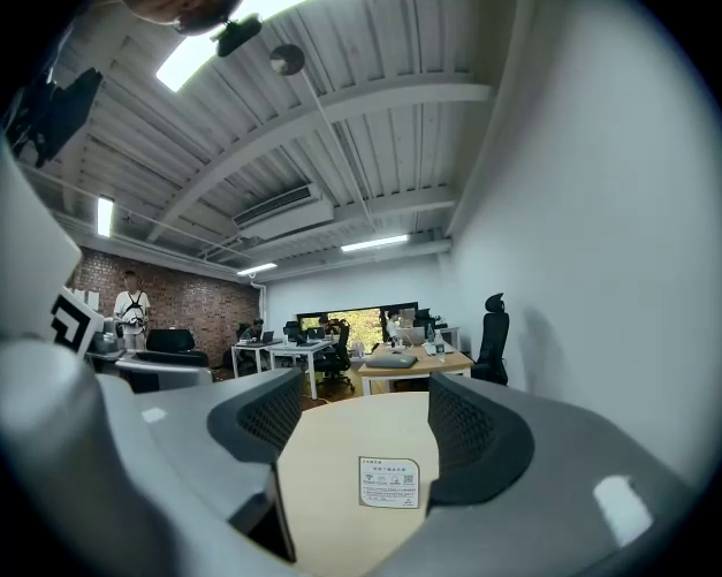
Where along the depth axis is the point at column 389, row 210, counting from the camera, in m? 2.42 metres
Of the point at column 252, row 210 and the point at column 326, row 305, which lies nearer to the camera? the point at column 252, row 210
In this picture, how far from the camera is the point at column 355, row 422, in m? 0.53 metres
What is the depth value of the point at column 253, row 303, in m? 4.80 metres
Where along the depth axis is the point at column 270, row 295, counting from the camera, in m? 4.97 metres
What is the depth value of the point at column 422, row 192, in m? 2.30 metres
